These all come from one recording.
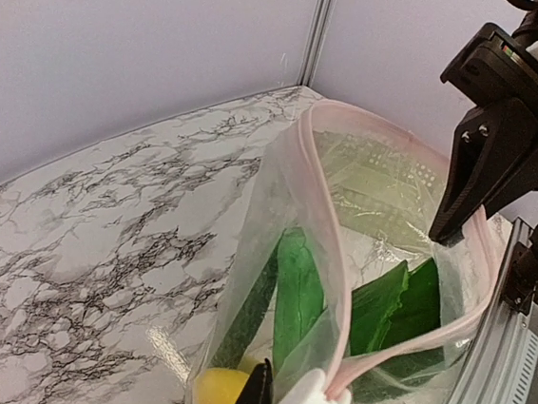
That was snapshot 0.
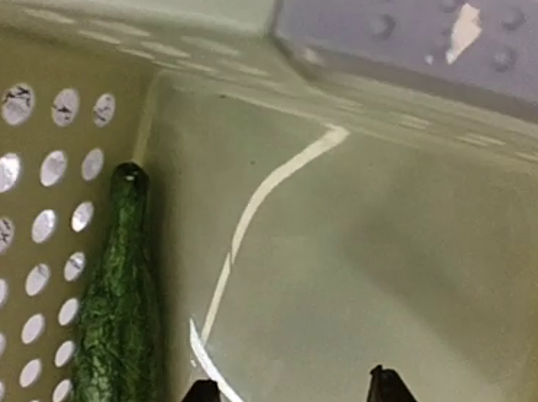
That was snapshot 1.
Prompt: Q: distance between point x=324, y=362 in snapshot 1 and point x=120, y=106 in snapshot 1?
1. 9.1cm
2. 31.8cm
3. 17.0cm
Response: 1. 9.1cm

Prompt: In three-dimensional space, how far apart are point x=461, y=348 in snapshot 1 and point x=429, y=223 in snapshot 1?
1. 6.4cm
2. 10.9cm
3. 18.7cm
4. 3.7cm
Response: 4. 3.7cm

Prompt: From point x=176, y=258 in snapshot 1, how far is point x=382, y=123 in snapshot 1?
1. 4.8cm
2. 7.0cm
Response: 2. 7.0cm

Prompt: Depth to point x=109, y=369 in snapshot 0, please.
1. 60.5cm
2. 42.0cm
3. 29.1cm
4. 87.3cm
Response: 3. 29.1cm

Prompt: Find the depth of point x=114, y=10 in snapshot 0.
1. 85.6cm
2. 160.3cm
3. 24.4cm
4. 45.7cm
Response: 4. 45.7cm

